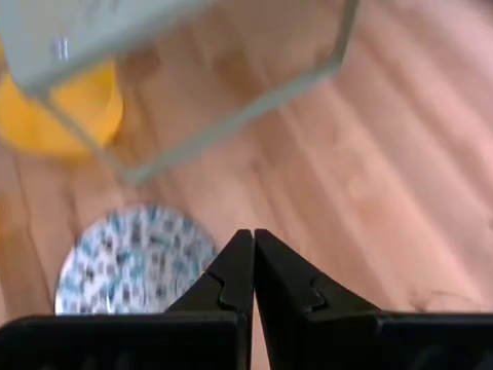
left or right from the fingertips to the patterned bowl at (141, 256):
Left.
fingertip approach offset of the patterned bowl at (141, 256):
6 inches.
vertical aim offset for the patterned bowl at (141, 256), gripper frame:
Down: 4 inches.
